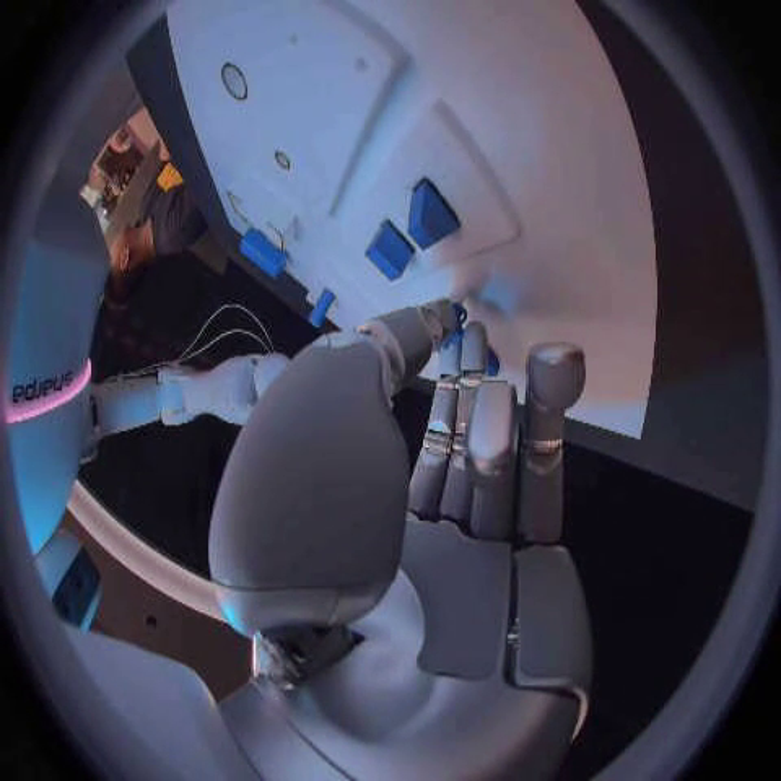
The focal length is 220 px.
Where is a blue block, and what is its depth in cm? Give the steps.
Position in the image: (431, 218)
Endpoints: (412, 197), (443, 237)
Size in pixels = sqrt((443 - 412)^2 + (237 - 197)^2) = 51 px
Physical size ≈ 1.9 cm
Depth = focal length * physical size / size in pixels = 220 * 1.9 / 51 = 8.2 cm
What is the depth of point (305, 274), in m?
0.28
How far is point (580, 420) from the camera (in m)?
0.16
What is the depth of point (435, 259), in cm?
11.5
